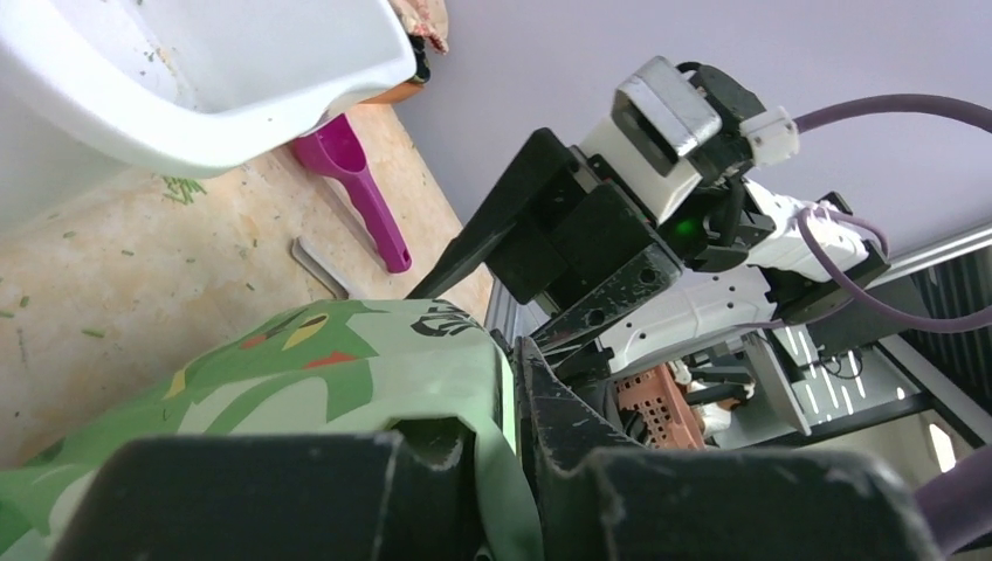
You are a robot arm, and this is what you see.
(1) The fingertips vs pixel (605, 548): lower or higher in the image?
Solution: The fingertips are higher in the image.
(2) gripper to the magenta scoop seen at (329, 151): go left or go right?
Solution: Hmm, left.
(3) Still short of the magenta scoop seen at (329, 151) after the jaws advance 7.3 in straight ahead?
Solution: yep
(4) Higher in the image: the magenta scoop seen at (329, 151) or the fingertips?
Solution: The magenta scoop seen at (329, 151) is higher in the image.
